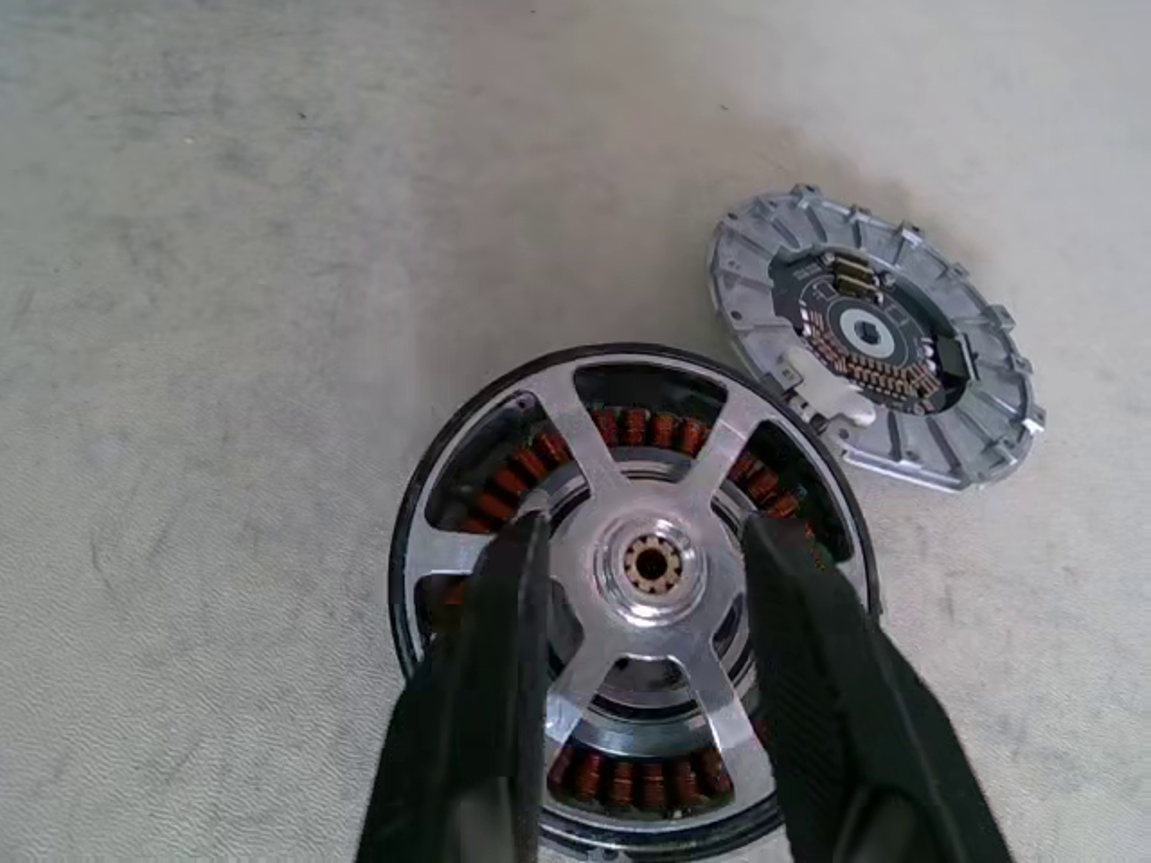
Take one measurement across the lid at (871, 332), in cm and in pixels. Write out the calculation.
Actual size ≈ 8.8 cm
Edges: (737, 205), (1013, 468)
Size in the image = sqrt((1013 - 737)^2 + (468 - 205)^2) = 381 px
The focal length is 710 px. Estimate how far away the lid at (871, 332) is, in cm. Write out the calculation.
Distance from the camera = focal length * actual size / size in the image = 710 * 8.8 / 381 = 16.4 cm
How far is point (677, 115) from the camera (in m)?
0.208
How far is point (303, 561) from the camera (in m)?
0.146
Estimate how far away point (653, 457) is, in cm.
12.0
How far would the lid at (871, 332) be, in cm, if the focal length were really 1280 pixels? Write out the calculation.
Distance from the camera = focal length * actual size / size in the image = 1280 * 8.8 / 381 = 29.6 cm
